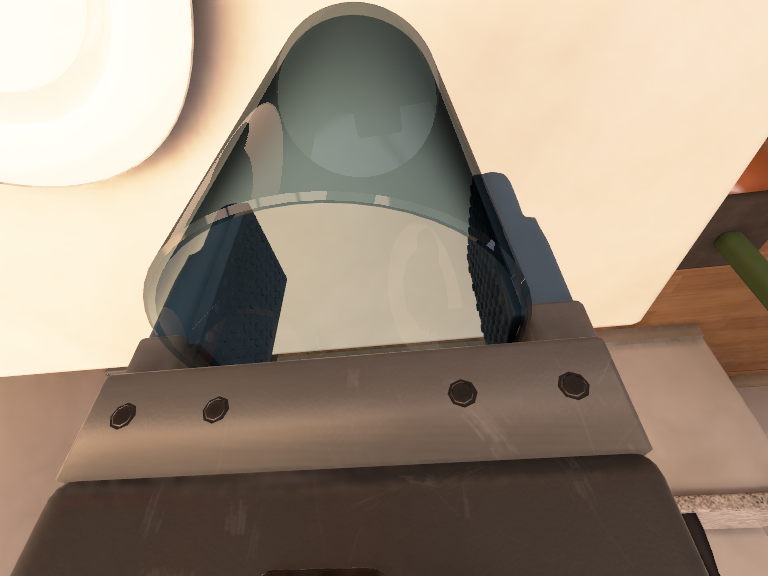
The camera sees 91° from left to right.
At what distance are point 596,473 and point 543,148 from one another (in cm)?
24.0

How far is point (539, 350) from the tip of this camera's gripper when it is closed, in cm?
7.8

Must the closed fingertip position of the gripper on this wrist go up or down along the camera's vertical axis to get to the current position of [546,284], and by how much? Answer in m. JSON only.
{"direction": "down", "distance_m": 0.018}

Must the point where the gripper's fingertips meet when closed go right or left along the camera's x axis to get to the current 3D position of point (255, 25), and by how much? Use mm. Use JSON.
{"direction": "left", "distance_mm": 60}

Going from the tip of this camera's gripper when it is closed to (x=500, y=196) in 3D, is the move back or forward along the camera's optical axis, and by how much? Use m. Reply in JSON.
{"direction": "back", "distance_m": 0.027}

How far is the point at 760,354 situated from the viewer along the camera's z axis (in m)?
2.374

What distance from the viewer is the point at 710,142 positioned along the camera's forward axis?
24.5cm

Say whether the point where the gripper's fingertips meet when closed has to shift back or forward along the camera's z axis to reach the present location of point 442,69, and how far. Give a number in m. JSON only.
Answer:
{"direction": "forward", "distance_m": 0.079}

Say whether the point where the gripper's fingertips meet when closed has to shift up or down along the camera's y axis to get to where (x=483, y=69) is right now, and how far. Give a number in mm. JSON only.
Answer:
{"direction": "up", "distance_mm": 103}

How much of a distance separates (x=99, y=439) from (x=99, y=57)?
0.210 meters

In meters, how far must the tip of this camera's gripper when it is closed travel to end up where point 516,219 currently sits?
0.052

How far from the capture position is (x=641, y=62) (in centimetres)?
20.7

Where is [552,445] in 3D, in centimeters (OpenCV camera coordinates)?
(2.5, 2.3, 5.5)

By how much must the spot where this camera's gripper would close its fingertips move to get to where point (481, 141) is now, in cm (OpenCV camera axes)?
(6.9, -7.6, 11.2)

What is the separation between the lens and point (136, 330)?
404 millimetres

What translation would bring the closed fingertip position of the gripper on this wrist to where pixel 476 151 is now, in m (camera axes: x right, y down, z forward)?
(0.067, -0.071, 0.117)

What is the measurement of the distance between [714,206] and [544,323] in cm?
31.4

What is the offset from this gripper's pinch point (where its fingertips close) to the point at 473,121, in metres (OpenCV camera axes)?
(0.061, -0.084, 0.102)

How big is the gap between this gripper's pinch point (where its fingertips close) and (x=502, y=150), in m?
0.161

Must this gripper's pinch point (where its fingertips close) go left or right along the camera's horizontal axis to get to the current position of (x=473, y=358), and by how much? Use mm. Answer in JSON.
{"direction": "right", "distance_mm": 22}
